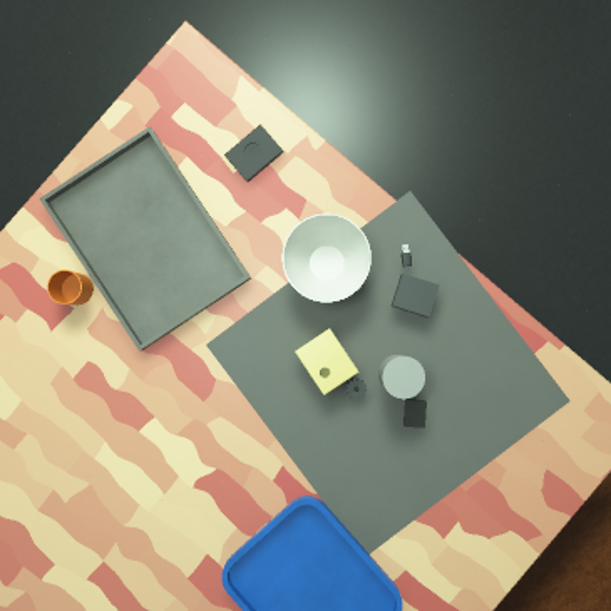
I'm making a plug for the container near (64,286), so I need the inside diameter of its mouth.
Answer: Around 4.2cm
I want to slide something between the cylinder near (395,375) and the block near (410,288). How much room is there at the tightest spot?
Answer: Around 5.8cm
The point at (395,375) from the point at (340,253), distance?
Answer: Around 18.9cm
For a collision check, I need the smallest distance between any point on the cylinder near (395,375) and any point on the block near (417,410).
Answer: Around 0.9cm
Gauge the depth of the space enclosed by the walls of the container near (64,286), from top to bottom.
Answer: Around 3.9cm
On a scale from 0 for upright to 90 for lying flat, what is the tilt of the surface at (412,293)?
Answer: Around 90°
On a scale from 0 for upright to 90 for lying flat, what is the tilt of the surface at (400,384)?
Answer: Around 90°
